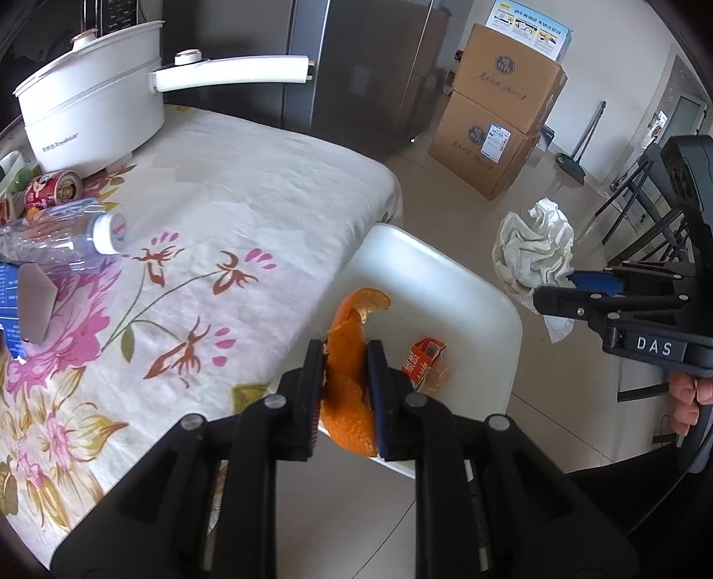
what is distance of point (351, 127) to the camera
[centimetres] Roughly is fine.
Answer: It's roughly 54cm from the lens.
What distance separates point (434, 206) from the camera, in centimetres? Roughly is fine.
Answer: Estimated at 79cm.
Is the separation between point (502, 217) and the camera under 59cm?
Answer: nope
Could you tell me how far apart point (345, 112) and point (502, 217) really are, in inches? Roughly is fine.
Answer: 27in
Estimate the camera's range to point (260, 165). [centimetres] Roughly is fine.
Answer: 26cm from the camera.
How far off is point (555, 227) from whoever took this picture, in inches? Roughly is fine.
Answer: About 6in from the camera.
